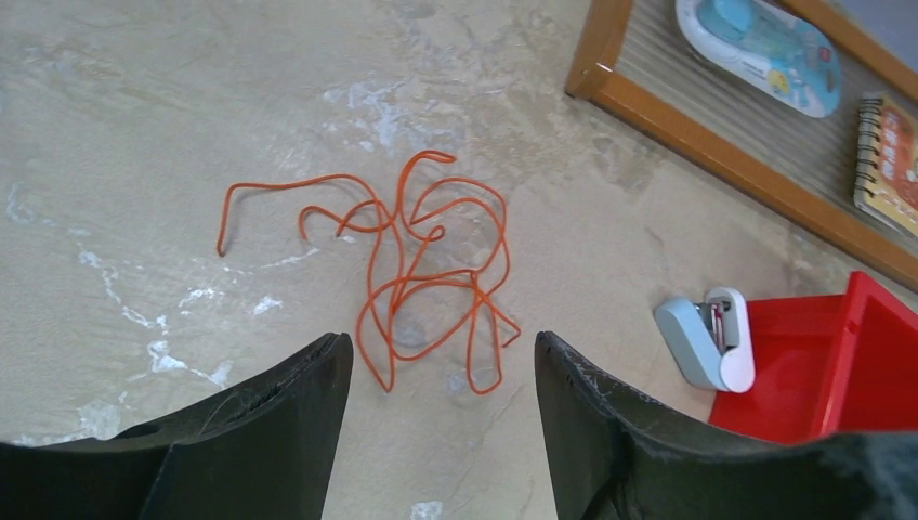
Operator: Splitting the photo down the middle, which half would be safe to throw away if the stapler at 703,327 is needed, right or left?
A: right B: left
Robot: B
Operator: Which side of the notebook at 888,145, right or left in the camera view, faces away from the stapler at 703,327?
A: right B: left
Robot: A
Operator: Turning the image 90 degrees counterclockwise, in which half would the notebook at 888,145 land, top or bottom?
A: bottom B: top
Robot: B
